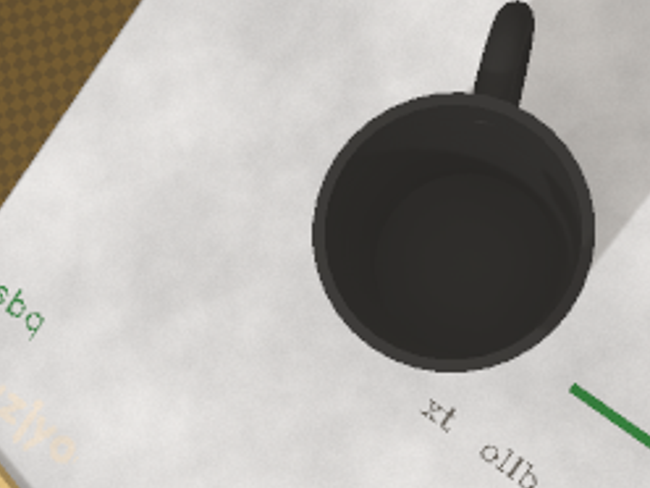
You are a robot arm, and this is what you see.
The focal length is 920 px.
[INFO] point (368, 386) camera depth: 0.309m
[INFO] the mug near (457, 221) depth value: 0.306m
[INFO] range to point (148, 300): 0.328m
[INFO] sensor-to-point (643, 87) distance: 0.303m
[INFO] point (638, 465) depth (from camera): 0.290m
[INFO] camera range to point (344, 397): 0.310m
